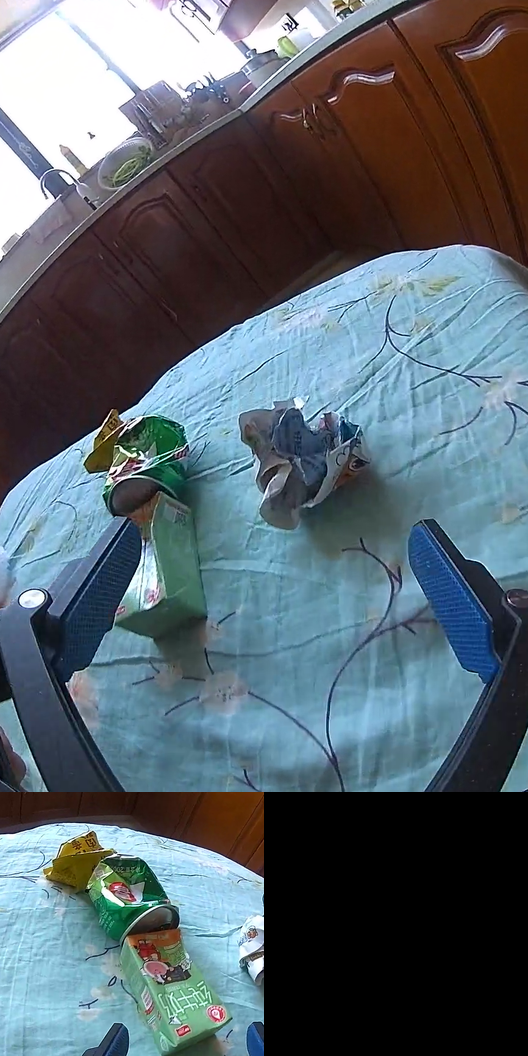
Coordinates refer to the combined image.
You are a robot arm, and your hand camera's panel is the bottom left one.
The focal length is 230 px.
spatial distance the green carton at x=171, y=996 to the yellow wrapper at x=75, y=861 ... 5.5 inches
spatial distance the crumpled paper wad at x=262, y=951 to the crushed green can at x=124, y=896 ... 5.3 inches
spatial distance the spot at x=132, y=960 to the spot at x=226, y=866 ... 10.6 inches
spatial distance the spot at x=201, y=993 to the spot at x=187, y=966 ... 0.9 inches
